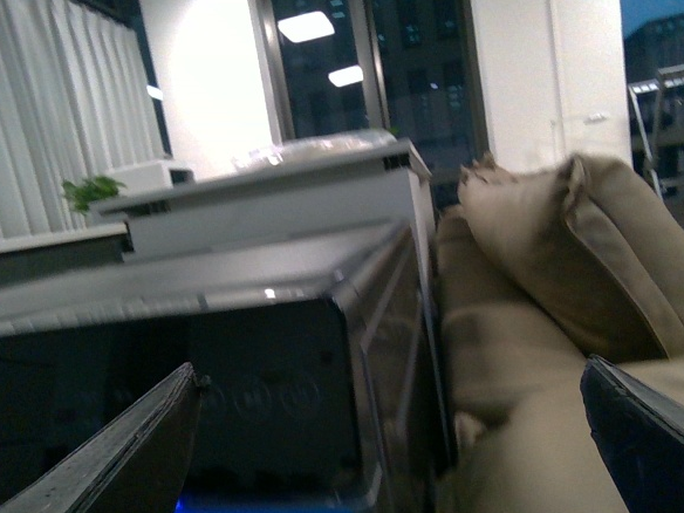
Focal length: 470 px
### between the beige cushion @ (573, 250) and the spot at pixel (248, 179) which is further from camera
Reply in plain English.
It would be the spot at pixel (248, 179).

### Tell me the distance from the camera to the spot at pixel (613, 431). Measure in centimeters. Reply in plain English.
Depth: 8.8 cm.

### How far is it from the beige cushion @ (573, 250) over to the spot at pixel (177, 442)? Measure in centimeters. Reply in plain English.
Just about 49.4 cm.

### how far is it the spot at pixel (271, 164) to the spot at pixel (638, 390)
Measure in centimeters. Reply in plain English.
About 80.0 cm.

